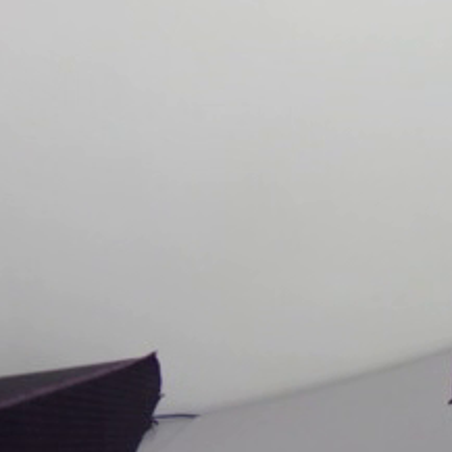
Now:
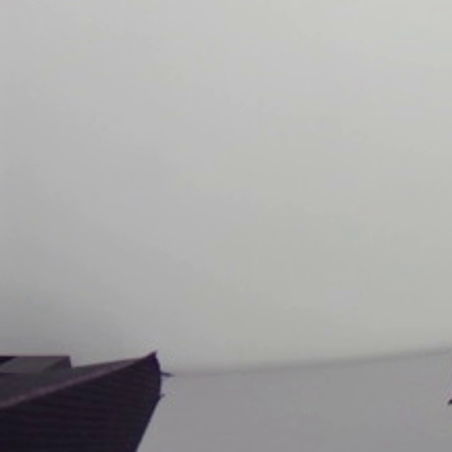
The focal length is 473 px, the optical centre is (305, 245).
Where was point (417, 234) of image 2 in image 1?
[413, 231]
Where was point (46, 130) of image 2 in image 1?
[26, 181]
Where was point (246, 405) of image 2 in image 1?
[268, 429]
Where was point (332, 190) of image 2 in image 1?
[321, 201]
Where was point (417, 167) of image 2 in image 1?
[403, 164]
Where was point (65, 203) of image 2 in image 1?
[57, 252]
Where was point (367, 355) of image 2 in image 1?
[381, 358]
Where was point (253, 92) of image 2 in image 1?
[226, 113]
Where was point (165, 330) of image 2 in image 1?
[177, 363]
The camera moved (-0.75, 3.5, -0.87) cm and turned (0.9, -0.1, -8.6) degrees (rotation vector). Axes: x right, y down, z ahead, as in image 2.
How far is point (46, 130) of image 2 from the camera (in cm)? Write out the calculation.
Match in image 1: (26, 181)
Lens distortion: too large to triangulate
Depth by eye ≈ 79.2 cm
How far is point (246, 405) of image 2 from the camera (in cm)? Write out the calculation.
Match in image 1: (268, 429)
Lens distortion: too large to triangulate
Depth by eye ≈ 65.8 cm
